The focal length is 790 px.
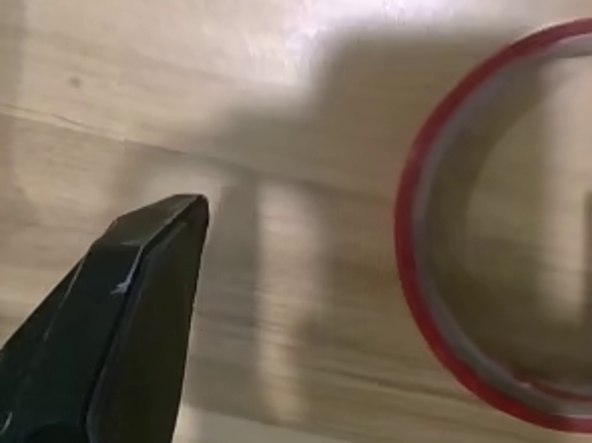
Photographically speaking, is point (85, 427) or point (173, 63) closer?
point (85, 427)

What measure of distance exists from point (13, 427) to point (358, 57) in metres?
0.116

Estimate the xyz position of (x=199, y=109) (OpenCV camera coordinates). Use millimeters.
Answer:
(-21, -25, 176)

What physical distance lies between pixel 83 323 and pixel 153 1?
0.103 metres

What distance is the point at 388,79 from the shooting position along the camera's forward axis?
0.563ft

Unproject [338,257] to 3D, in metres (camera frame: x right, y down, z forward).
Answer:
(0.009, 0.008, 0.178)

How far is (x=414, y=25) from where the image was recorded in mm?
169

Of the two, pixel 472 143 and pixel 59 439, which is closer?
pixel 59 439

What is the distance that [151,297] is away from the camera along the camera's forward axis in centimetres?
10.0

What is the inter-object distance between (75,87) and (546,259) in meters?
0.112

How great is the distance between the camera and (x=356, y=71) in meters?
0.172

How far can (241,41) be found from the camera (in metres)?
0.173

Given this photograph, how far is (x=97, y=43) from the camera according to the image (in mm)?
177

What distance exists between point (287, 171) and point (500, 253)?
2.02 inches

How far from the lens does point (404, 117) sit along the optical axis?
172mm

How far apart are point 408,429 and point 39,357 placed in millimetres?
114

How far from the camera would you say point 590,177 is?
0.561 ft

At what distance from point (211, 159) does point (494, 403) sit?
83 mm

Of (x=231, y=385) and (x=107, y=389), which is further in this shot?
(x=231, y=385)

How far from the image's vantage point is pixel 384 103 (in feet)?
0.565

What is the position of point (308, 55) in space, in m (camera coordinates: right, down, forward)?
(0.003, -0.037, 0.172)
